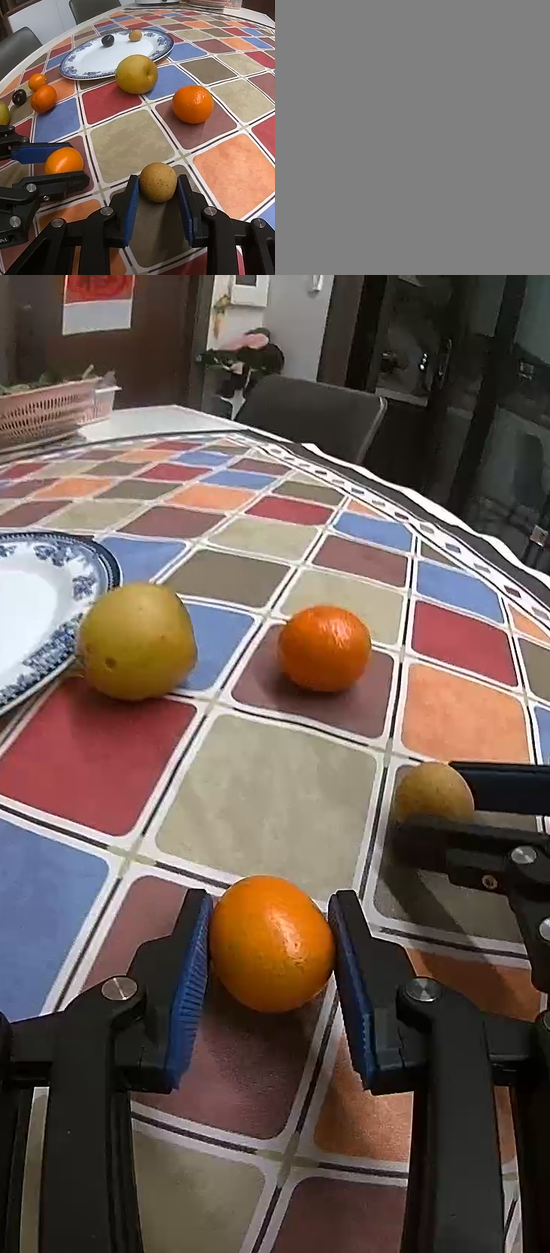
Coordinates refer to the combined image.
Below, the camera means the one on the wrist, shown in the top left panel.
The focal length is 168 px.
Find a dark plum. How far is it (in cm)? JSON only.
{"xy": [108, 41], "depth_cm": 29.5}
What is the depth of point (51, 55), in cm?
34.2
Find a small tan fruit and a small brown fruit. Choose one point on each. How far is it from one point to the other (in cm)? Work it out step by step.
Small tan fruit: at (135, 35), depth ≈ 29.3 cm
Small brown fruit: at (158, 186), depth ≈ 10.7 cm
Offset in the image plane ≈ 23.8 cm
Depth offset = 29.3 - 10.7 = 18.6 cm
Total distance = sqrt(offset in the image plane^2 + depth offset^2) = sqrt(23.8^2 + 18.6^2) = 30.2 cm
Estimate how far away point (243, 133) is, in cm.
15.7
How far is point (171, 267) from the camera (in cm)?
9.0
